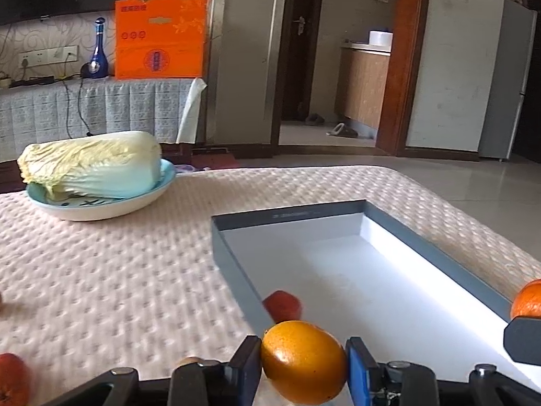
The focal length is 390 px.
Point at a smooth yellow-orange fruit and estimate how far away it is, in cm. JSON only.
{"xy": [304, 362], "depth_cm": 13.4}
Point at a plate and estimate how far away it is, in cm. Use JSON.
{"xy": [96, 207], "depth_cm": 38.3}
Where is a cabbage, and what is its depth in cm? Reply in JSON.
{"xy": [91, 165], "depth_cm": 40.6}
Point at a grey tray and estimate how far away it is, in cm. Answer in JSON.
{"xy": [232, 262], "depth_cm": 29.3}
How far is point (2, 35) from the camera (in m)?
1.337
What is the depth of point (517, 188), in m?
2.597
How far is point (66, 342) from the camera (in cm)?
24.2
